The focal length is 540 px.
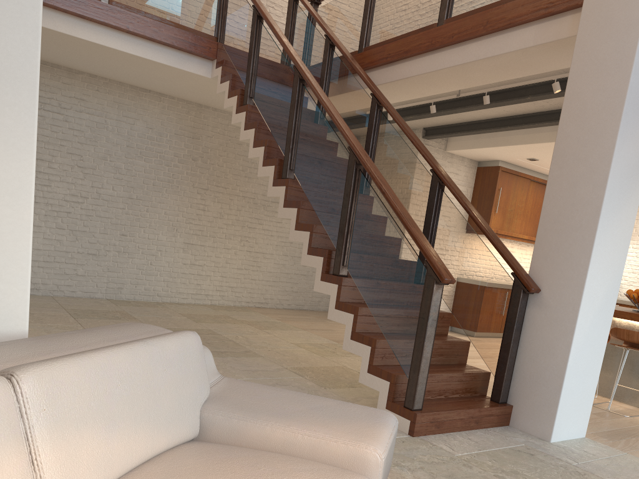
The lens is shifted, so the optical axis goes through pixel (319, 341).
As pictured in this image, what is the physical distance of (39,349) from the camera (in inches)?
60.9

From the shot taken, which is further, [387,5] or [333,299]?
[387,5]

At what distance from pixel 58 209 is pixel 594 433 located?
21.7ft

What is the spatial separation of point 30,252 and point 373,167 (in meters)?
2.75

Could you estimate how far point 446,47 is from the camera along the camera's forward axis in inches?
195

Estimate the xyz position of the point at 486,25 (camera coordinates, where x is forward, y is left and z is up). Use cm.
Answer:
(452, -139, 262)

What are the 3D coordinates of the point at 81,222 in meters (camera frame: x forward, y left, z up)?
(7.20, 3.15, 1.56)

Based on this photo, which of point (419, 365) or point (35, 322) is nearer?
point (419, 365)

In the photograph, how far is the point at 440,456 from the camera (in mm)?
3247

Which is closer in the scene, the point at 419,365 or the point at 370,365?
the point at 419,365

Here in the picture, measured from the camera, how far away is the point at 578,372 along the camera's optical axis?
382 cm

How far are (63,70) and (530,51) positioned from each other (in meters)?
5.49

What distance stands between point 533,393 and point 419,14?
151 inches

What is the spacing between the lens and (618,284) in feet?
12.7

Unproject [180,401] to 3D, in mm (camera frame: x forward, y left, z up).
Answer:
(1893, 483, -211)

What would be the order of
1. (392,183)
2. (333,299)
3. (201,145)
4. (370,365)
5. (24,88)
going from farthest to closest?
1. (201,145)
2. (392,183)
3. (333,299)
4. (370,365)
5. (24,88)

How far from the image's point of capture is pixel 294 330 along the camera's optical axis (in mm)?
7105

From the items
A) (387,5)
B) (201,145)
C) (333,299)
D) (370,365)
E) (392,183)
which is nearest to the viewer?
(370,365)

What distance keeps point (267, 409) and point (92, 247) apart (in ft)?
20.3

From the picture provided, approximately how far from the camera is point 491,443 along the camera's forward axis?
363 cm

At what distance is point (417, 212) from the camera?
191 inches

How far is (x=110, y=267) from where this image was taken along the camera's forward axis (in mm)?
7517

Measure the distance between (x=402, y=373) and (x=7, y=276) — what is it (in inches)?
102
